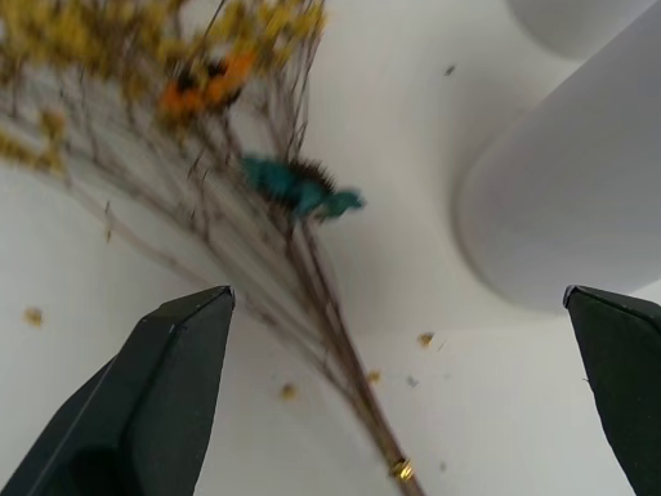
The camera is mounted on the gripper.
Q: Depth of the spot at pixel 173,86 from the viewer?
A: 0.202m
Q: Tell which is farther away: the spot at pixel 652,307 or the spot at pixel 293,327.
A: the spot at pixel 293,327
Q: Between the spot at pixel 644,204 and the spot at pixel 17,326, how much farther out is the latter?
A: 0.054m
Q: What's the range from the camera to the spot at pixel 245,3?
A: 0.224m
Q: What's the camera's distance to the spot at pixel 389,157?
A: 0.226m
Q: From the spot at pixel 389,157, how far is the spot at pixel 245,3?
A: 0.092m
